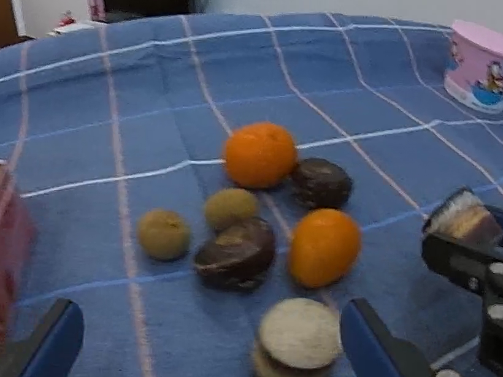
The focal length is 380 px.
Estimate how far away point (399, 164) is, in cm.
25.4
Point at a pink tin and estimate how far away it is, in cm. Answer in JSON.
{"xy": [484, 59], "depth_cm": 30.3}
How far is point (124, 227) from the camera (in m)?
0.21
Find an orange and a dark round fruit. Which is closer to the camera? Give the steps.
Orange: pixel (324, 247), depth ≈ 16.7 cm
Dark round fruit: pixel (321, 184), depth ≈ 20.9 cm
Depths: 16.7 < 20.9
Answer: orange
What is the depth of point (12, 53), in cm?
34.5
